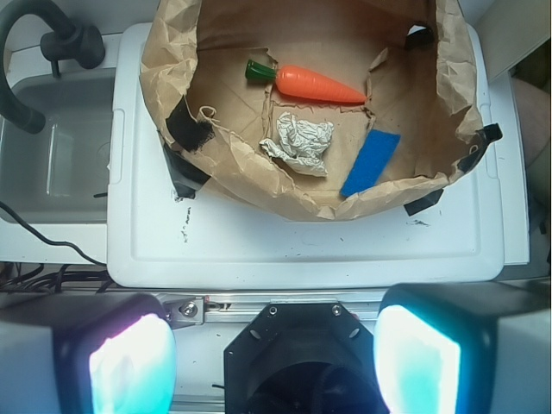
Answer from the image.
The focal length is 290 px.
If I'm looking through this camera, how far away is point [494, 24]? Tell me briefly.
Somewhere near 10.5 in.
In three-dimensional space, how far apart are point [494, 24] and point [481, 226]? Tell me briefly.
Around 8.5 in.
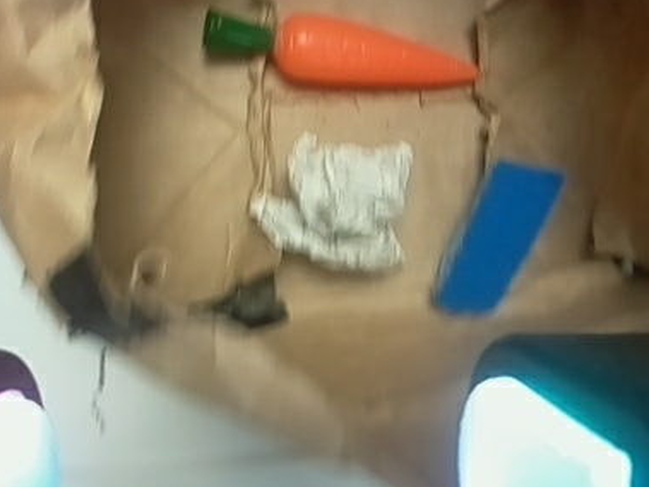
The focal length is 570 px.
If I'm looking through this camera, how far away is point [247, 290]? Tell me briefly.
Somewhere near 9.9 in.
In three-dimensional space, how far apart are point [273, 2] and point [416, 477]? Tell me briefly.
Around 7.8 in.
